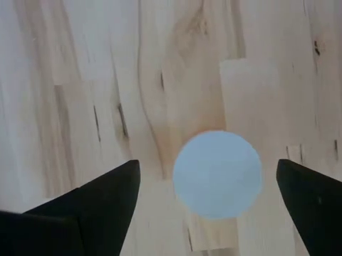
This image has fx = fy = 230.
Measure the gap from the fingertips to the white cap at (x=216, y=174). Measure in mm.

approx 6 mm

